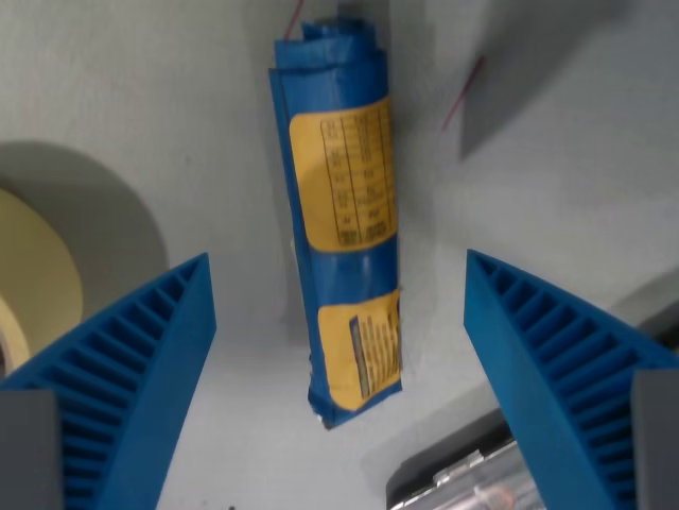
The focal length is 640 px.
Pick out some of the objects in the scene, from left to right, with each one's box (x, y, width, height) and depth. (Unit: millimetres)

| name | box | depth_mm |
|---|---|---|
| masking tape roll | [0, 189, 83, 185] | 230 |
| blue cylindrical package | [269, 19, 132, 409] | 200 |

